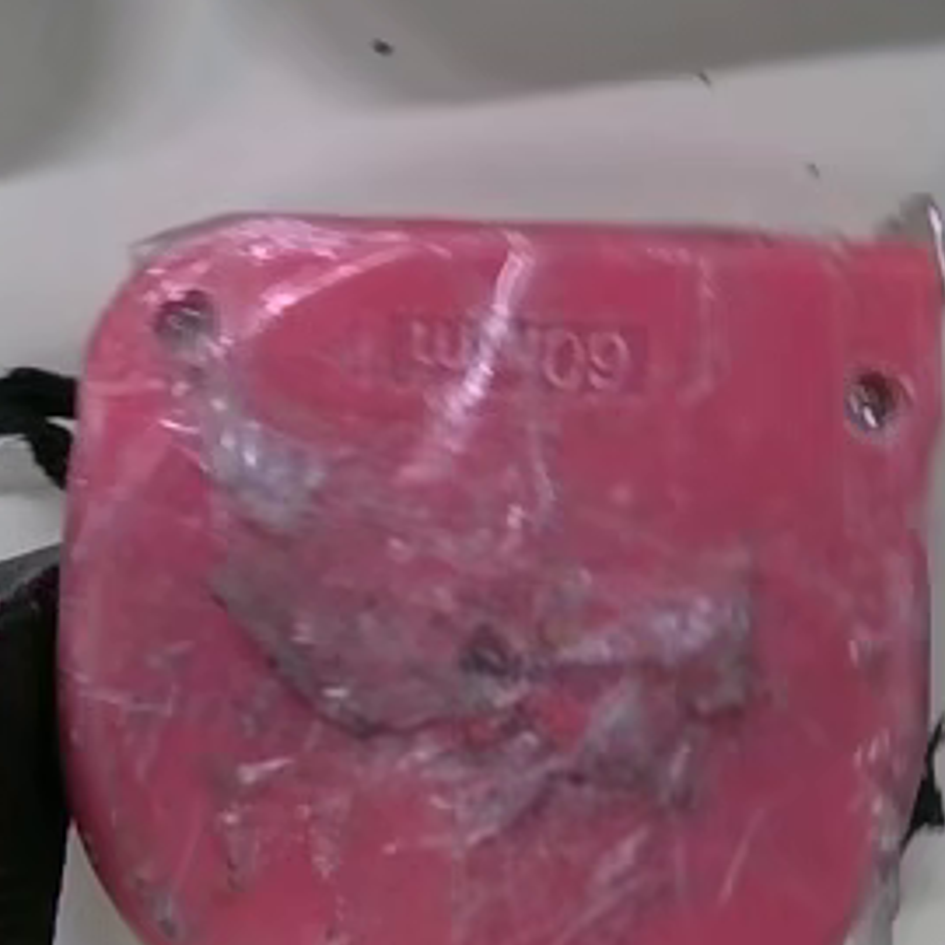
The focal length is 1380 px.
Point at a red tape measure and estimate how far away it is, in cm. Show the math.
Location: (505, 631)
Edges: (64, 654), (925, 654)
Apparent span = 925 - 64 = 861 px
True span: about 5.3 cm
Distance from the camera = focal length * true span / apparent span = 1380 * 5.3 / 861 = 8.5 cm
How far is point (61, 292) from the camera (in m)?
0.107
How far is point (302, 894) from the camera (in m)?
0.083
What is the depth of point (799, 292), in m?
0.086
